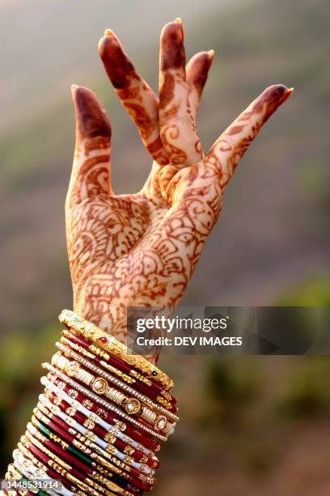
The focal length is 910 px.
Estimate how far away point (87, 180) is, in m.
0.470
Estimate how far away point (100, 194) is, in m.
0.472
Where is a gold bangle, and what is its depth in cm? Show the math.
Location: (103, 403)
Edges: (43, 364), (166, 440)
Apparent span = √((166 - 43)² + (440 - 364)²) = 145 px
Physical span ≈ 6.8 cm
Distance = focal length × physical span / apparent span = 910 × 6.8 / 145 = 42.7 cm
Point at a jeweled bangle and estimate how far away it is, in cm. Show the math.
Location: (113, 394)
Edges: (53, 357), (173, 431)
Apparent span = √((173 - 53)² + (431 - 357)²) = 141 px
Physical span ≈ 6.6 cm
Distance = focal length × physical span / apparent span = 910 × 6.6 / 141 = 42.6 cm
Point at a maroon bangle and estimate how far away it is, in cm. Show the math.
Location: (126, 476)
Edges: (40, 421), (150, 489)
Apparent span = √((150 - 40)² + (489 - 421)²) = 129 px
Physical span ≈ 6.1 cm
Distance = focal length × physical span / apparent span = 910 × 6.1 / 129 = 43.0 cm
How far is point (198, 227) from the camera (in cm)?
44.0
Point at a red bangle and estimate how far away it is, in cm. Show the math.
Location: (124, 369)
Edges: (62, 333), (176, 408)
Apparent span = √((176 - 62)² + (408 - 333)²) = 136 px
Physical span ≈ 6.4 cm
Distance = focal length × physical span / apparent span = 910 × 6.4 / 136 = 42.8 cm
